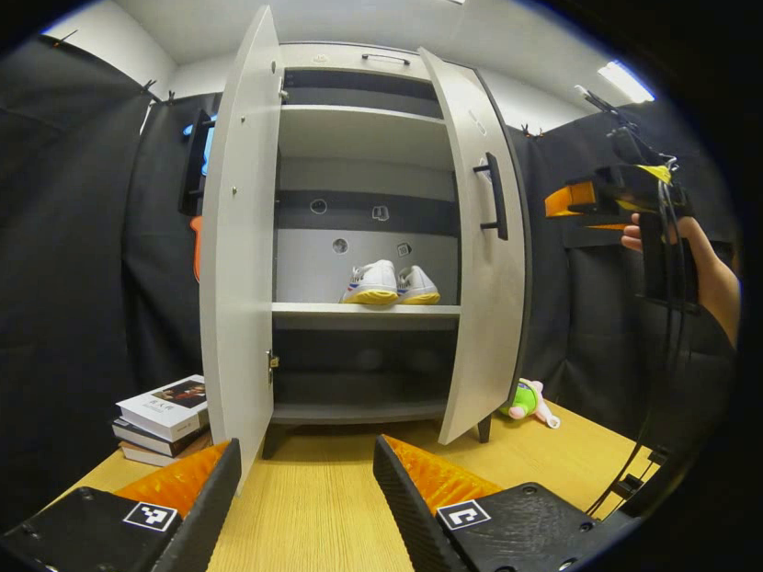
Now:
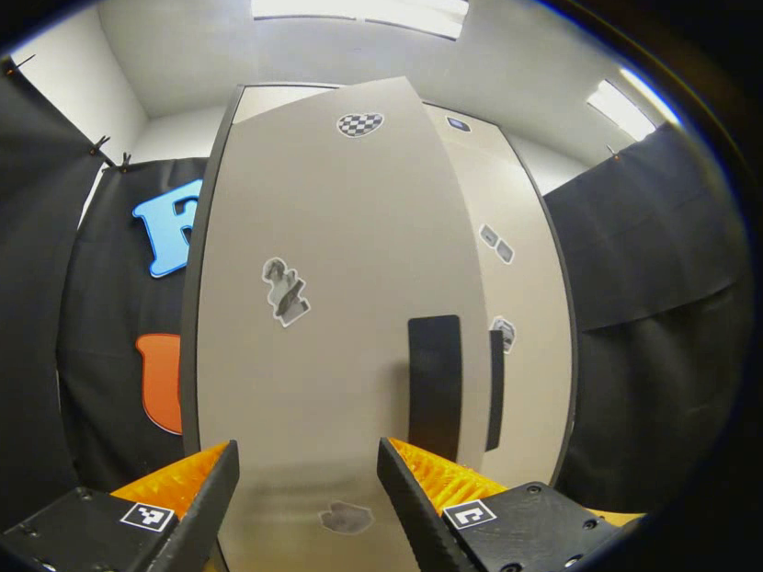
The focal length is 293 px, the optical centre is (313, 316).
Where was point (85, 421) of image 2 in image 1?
[141, 294]
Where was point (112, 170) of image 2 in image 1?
[159, 104]
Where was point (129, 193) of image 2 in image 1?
[177, 119]
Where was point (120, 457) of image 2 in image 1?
[167, 321]
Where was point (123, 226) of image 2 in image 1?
[175, 142]
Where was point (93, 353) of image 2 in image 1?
[153, 236]
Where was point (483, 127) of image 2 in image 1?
[461, 67]
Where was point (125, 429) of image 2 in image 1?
[176, 296]
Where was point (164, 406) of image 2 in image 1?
hidden
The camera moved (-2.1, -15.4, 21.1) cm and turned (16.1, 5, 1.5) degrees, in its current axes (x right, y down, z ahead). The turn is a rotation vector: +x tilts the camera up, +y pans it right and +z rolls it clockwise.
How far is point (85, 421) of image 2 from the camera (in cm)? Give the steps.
Match in image 1: (141, 294)
Lens distortion: too large to triangulate
Estimated depth ~ 55.3 cm
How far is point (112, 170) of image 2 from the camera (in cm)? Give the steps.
Match in image 1: (159, 104)
Lens distortion: too large to triangulate
Estimated depth ~ 72.3 cm
